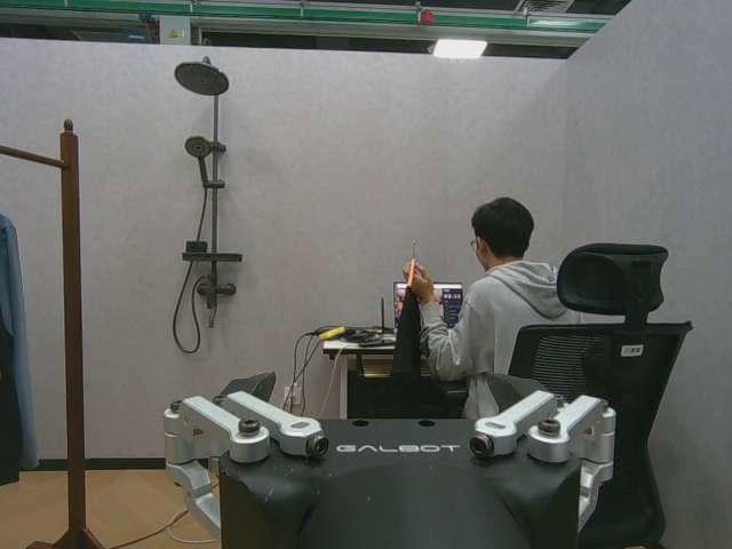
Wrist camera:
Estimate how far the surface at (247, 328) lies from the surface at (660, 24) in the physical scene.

2.20 meters.

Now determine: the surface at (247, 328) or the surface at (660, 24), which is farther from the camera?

The surface at (247, 328).

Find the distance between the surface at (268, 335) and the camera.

2.35 meters.

